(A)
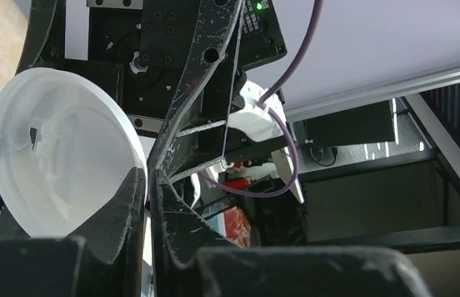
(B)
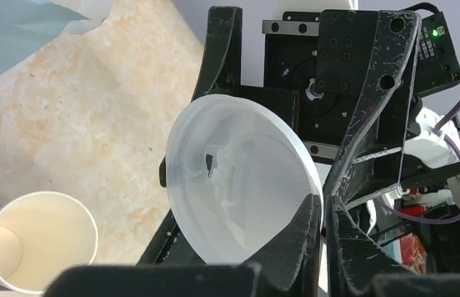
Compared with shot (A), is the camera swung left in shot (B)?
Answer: yes
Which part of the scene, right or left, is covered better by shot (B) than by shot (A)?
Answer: left
